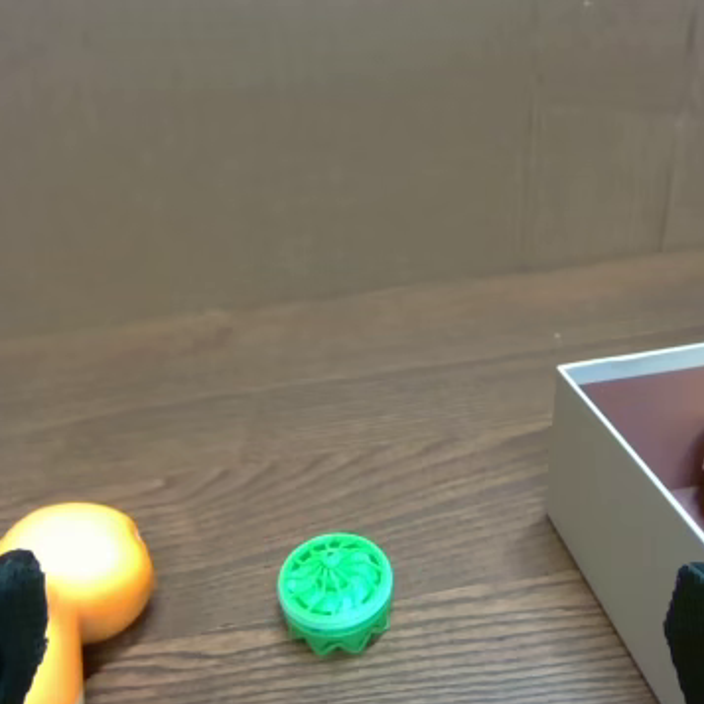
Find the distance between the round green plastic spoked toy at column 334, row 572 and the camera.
28.7 cm

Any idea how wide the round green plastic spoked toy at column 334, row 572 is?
4.9 cm

